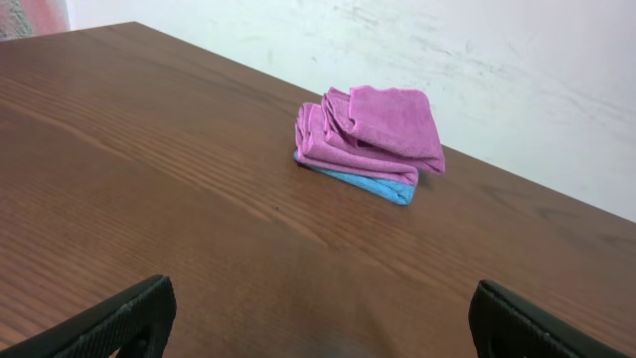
which nearer the spot at (77, 228) or the spot at (293, 82) ... the spot at (77, 228)
less depth (the spot at (307, 324) vs the spot at (232, 217)) ... the spot at (307, 324)
more distant: the spot at (568, 106) or the spot at (243, 156) ... the spot at (568, 106)
the spot at (457, 101) range from camera ... 0.576 m
